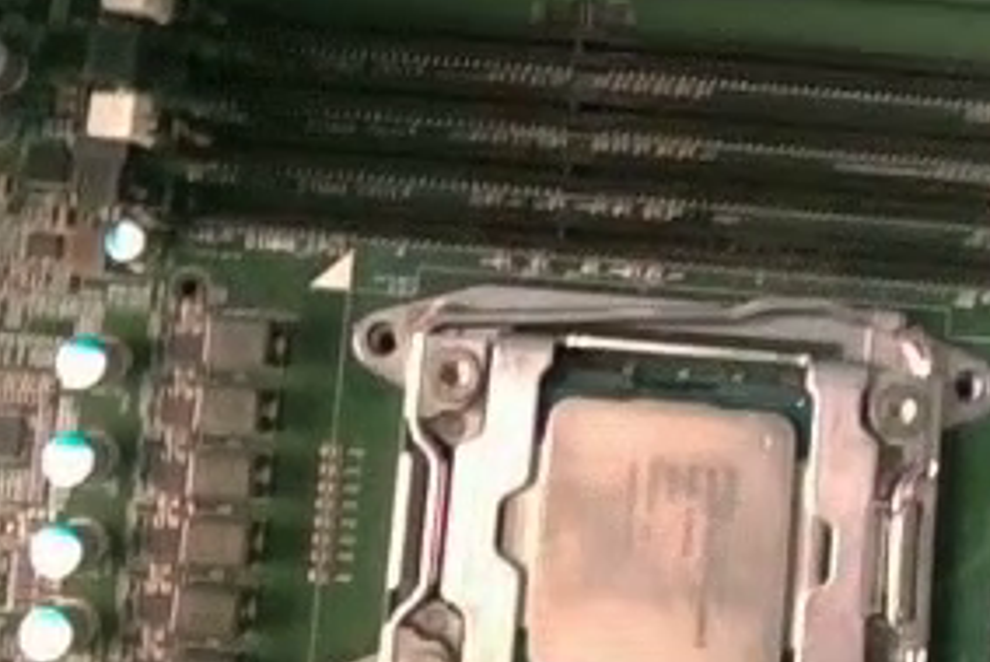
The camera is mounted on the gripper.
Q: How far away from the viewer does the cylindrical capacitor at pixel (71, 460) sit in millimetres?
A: 209 millimeters
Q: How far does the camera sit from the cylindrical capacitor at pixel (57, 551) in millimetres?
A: 208 millimeters
